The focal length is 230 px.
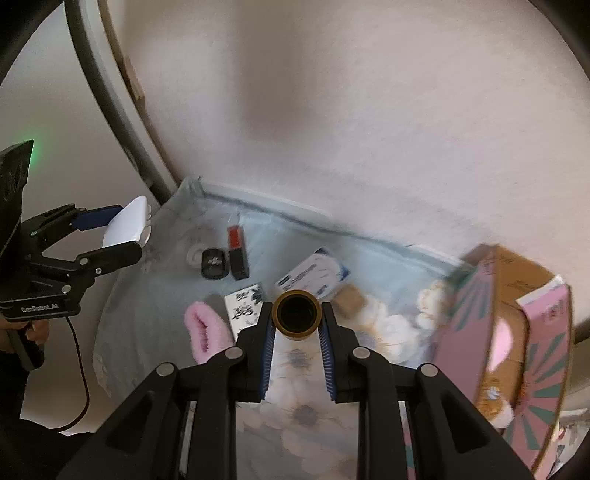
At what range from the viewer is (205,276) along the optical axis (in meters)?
0.29

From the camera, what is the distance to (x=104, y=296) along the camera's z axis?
28.2 cm

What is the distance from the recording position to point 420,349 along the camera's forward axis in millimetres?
219

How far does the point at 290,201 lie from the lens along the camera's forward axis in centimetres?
31.5

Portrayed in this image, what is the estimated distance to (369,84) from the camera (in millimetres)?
145

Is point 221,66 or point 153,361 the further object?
point 153,361

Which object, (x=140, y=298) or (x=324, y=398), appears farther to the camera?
(x=140, y=298)

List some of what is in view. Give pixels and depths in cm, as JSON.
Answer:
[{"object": "floral-clothed counter", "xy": [314, 417], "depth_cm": 19.9}]

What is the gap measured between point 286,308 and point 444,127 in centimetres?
19.2

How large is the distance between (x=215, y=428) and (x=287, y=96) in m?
0.25

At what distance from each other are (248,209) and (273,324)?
0.28 m

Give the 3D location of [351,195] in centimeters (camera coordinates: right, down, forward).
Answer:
(7.2, -6.6, 26.2)

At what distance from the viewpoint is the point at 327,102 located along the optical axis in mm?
177

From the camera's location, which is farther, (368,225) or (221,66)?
(368,225)

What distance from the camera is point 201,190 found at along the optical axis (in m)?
0.38

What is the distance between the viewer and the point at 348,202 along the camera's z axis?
0.27 m

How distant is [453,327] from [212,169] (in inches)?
15.69

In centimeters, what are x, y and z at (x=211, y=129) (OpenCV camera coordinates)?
(-10.7, -15.9, 25.6)
